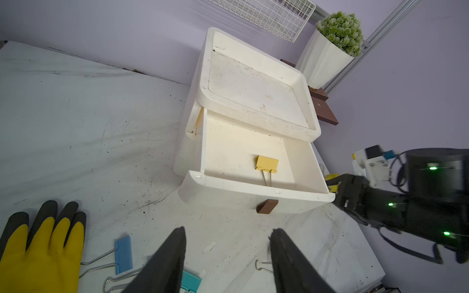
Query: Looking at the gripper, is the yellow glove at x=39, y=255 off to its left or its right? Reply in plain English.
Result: Relative to the end effector, the yellow glove at x=39, y=255 falls on the left.
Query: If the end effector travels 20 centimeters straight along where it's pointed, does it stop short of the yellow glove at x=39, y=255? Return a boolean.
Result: false
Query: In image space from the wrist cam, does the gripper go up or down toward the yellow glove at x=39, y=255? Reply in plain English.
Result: As shown by the wrist cam, the gripper reaches the yellow glove at x=39, y=255 in aim by moving down.
